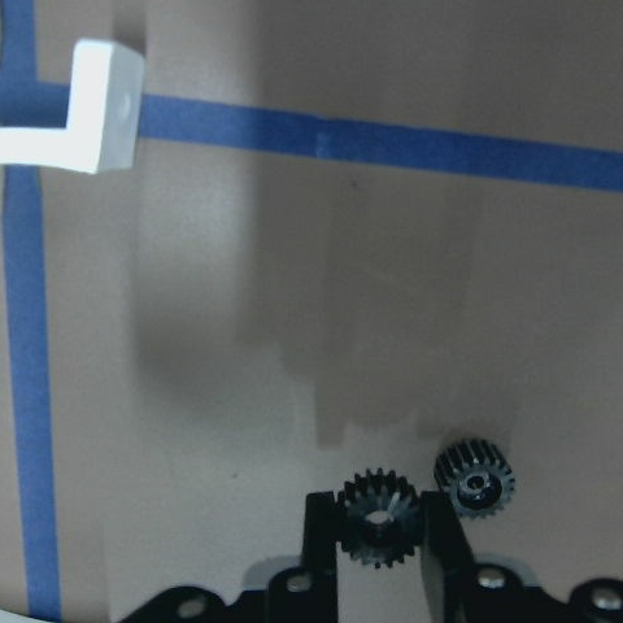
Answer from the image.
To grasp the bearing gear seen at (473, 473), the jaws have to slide right.
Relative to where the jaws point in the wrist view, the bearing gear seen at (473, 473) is 1.0 centimetres up.
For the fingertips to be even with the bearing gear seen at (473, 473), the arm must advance 1.4 centimetres.
